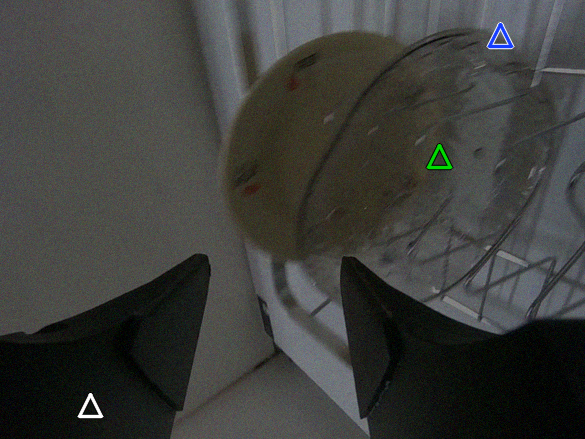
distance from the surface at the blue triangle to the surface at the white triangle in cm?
24.6

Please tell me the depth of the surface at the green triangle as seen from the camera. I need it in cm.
25.8

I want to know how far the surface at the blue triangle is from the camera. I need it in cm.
19.7

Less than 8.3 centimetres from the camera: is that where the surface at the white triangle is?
yes

